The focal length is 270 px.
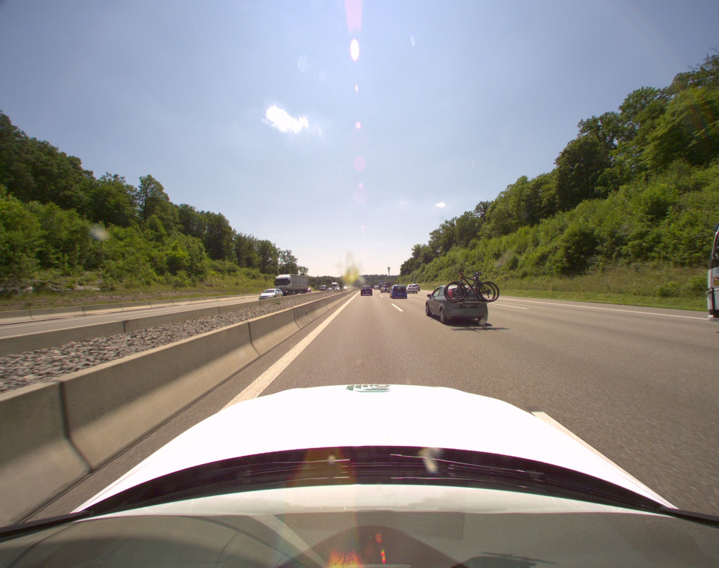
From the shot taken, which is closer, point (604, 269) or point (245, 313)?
point (245, 313)

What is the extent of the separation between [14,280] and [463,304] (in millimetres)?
39136

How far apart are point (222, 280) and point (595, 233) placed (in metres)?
68.9

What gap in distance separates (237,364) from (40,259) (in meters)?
40.1

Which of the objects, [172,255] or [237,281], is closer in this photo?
[172,255]

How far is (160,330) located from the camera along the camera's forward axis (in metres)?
5.88

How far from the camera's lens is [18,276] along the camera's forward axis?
2513cm

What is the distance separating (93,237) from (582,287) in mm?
58142

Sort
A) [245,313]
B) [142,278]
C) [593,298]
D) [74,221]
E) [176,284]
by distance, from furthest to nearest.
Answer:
[176,284] > [142,278] > [74,221] > [593,298] > [245,313]

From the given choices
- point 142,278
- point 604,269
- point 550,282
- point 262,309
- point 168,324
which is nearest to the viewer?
point 168,324

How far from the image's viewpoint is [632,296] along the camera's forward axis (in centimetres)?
1924

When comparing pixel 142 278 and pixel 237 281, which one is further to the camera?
pixel 237 281

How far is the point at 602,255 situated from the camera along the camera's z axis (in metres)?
25.7

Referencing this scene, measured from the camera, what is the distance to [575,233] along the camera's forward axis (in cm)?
2833

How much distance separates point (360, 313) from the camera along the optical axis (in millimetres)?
14340

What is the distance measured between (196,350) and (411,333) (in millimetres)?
5948

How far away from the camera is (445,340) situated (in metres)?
7.21

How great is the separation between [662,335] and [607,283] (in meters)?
19.3

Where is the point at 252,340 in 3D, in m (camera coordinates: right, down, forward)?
(-2.39, 1.22, 5.74)

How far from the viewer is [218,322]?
6999 millimetres

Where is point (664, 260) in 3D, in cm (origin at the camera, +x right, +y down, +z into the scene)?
(2224, -158, 1993)

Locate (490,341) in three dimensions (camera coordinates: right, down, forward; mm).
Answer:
(3245, 1500, 6925)

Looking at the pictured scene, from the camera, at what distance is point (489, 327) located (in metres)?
9.07
